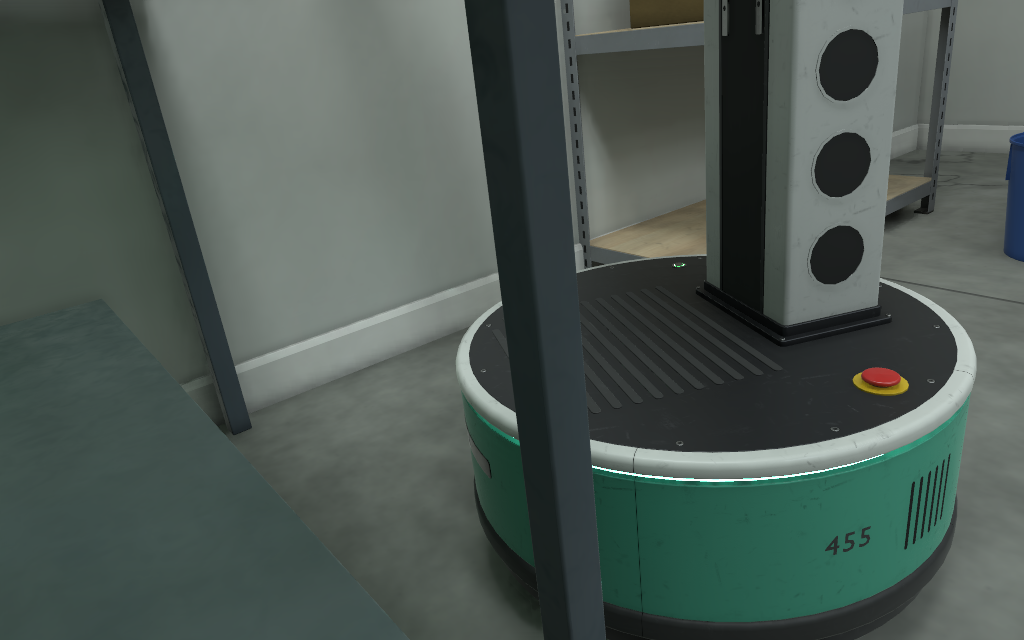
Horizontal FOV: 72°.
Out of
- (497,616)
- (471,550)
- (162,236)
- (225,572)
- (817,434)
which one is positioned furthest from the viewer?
(162,236)

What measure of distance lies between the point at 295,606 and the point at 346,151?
3.527 ft

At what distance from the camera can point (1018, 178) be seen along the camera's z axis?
1.59 metres

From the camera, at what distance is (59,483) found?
0.61 meters

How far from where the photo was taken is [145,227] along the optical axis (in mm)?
1182

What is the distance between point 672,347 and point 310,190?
837 mm

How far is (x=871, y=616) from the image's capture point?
2.176 ft

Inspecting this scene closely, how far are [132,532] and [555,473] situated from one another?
0.33 metres

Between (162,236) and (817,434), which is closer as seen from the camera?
(817,434)

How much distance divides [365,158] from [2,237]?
61.7cm

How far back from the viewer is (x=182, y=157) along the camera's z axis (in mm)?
1193

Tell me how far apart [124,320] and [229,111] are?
1.314 ft

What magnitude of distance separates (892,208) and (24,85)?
194.9cm

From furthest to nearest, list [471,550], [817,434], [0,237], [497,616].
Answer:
[0,237] → [471,550] → [497,616] → [817,434]

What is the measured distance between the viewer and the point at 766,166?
74.5cm

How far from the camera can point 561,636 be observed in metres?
0.53

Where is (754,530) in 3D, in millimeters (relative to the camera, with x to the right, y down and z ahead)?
(210, 182, 610)

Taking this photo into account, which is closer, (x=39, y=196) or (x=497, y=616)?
(x=497, y=616)

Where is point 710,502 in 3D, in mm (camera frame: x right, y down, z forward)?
(170, 156, 604)

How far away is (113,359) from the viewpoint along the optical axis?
875 mm

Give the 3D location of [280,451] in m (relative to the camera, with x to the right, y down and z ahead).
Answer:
(-0.399, 0.226, 1.213)

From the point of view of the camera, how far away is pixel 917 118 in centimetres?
285.6
